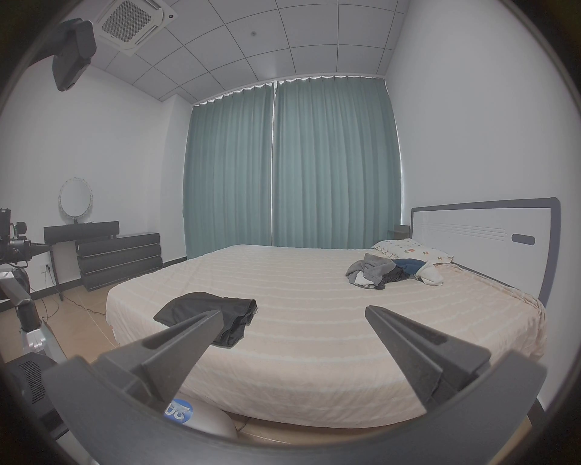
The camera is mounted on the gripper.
**Between the point at (178,165) and the point at (175,291), how far is it?
(a) 4.00 meters
(b) 2.50 meters
(c) 1.56 meters
(d) 6.39 meters**
(b) 2.50 meters

**Could you estimate how far the point at (175,291) is from the camera?
(a) 0.84 meters
(b) 1.22 meters
(c) 0.58 meters**
(c) 0.58 meters

**Distance from the point at (262,208) to the point at (254,201)?
(a) 0.16 meters
(b) 1.20 meters
(c) 0.61 meters
(d) 0.31 meters**
(a) 0.16 meters

**Which is the more distant of the point at (344,145) and the point at (192,112)?
(a) the point at (192,112)
(b) the point at (344,145)**
(a) the point at (192,112)

**Distance from camera to the point at (254,201): does it exceed 0.9 meters?
(a) No
(b) Yes**
(b) Yes

**ok so the point at (178,165) and the point at (426,296), which one is further away from the camera in this shot
(a) the point at (426,296)
(b) the point at (178,165)**
(b) the point at (178,165)

